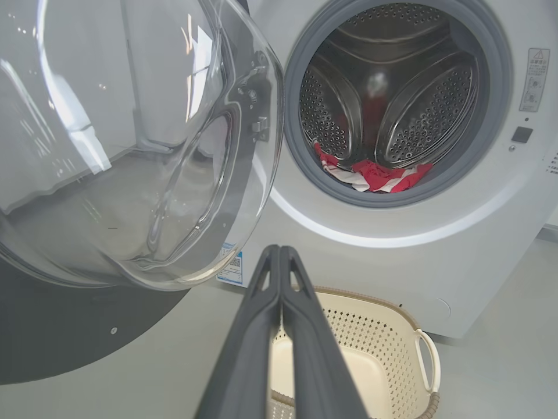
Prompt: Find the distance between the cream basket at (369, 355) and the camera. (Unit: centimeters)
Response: Roughly 52.4 centimeters.

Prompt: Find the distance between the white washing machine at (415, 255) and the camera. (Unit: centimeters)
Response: Roughly 49.0 centimeters.

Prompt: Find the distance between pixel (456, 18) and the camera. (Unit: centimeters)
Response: Roughly 32.6 centimeters.

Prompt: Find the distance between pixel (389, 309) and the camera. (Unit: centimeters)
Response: Roughly 48.6 centimeters.

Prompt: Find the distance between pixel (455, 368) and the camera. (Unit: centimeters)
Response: Roughly 54.6 centimeters.

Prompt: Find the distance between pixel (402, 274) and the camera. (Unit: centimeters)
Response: Roughly 51.5 centimeters.

